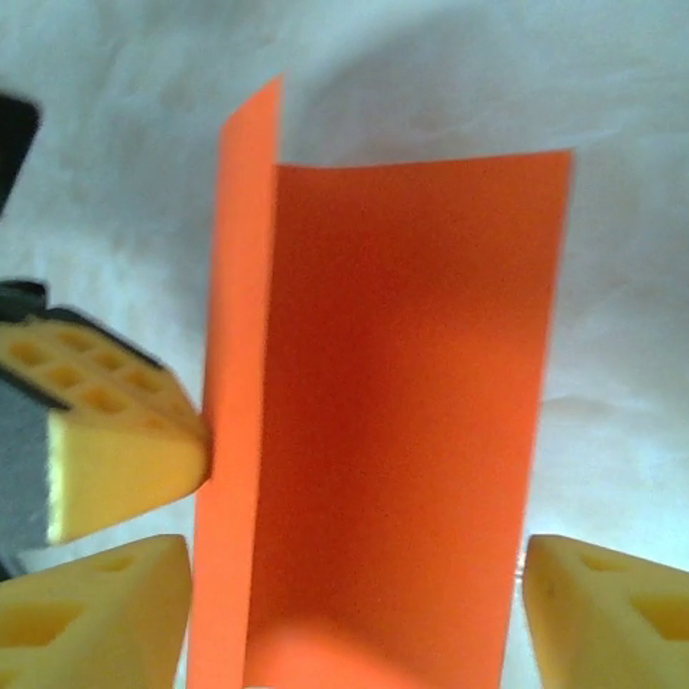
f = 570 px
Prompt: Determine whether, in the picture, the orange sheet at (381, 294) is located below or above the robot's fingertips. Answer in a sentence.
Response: In the picture, the orange sheet at (381, 294) is above the robot's fingertips.

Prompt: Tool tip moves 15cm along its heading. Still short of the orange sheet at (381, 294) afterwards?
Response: No.

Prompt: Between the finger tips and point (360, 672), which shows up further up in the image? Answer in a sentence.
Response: The finger tips are further up in the image.

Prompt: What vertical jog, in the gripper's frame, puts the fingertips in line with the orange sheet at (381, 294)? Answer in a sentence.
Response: The end-effector-frame vertical offset from the gripper line to the orange sheet at (381, 294) comes out to 1cm up.

